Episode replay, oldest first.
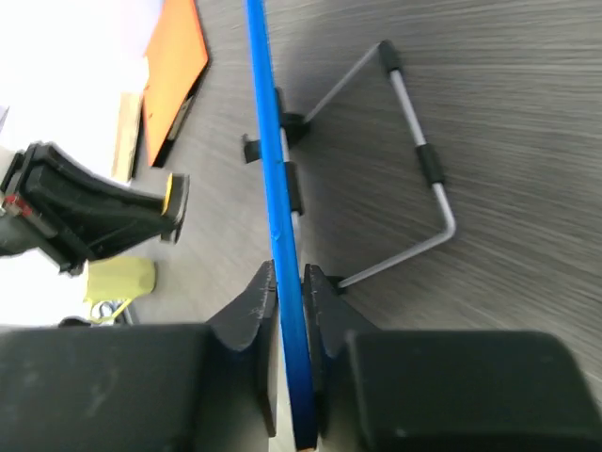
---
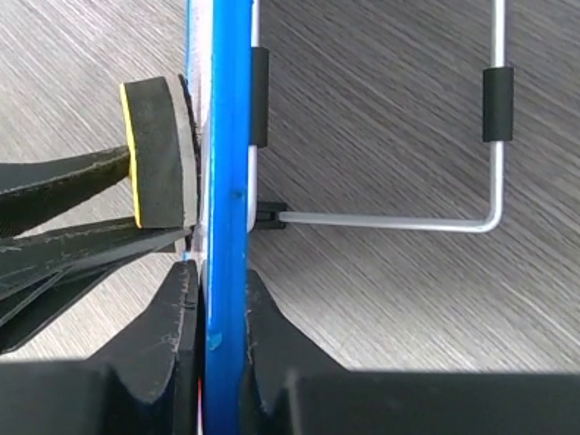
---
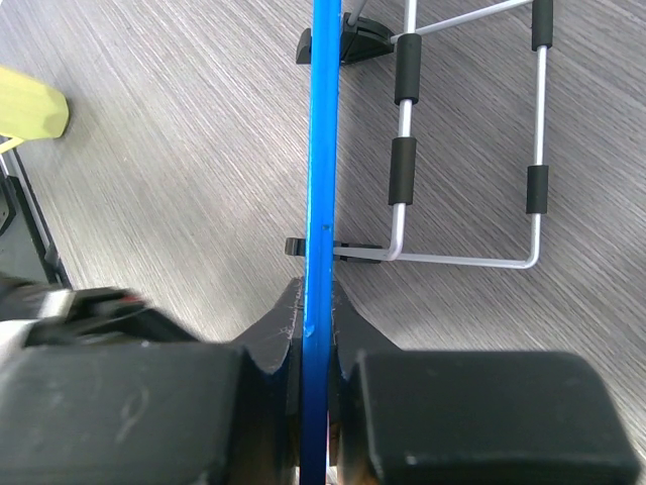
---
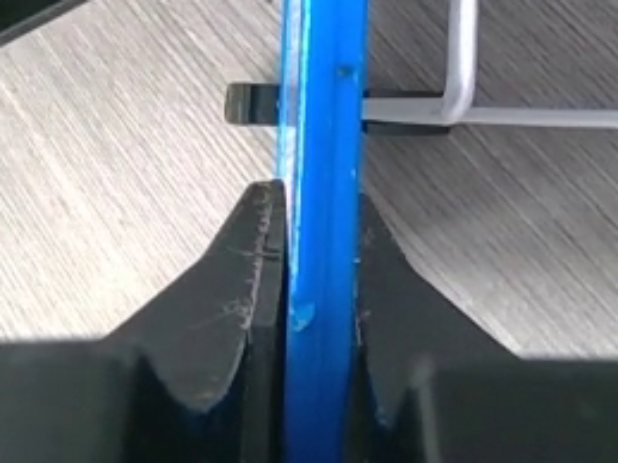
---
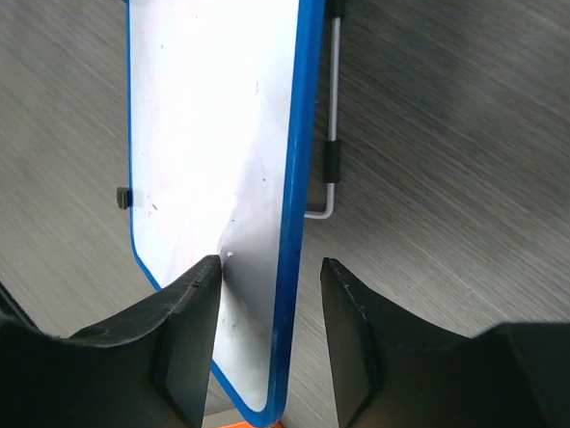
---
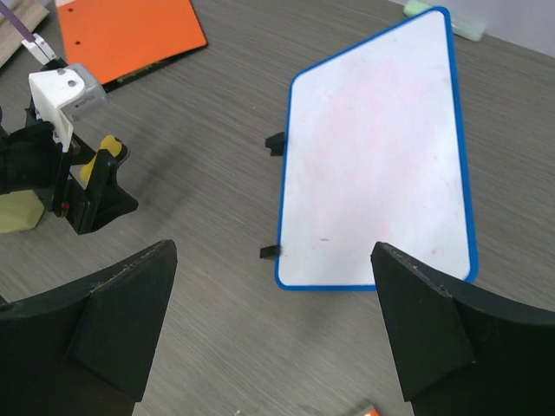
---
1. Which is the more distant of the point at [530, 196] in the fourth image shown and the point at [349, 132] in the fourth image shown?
the point at [530, 196] in the fourth image shown
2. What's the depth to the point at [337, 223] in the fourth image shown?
8.4 centimeters
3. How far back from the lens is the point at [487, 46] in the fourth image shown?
26.8 centimeters
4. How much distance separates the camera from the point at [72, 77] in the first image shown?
80.7 centimeters
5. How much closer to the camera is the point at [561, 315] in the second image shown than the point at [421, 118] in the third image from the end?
5.0 centimeters
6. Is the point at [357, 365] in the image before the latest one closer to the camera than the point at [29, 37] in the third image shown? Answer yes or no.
yes
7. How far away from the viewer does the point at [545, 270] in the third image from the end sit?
26.6 centimeters
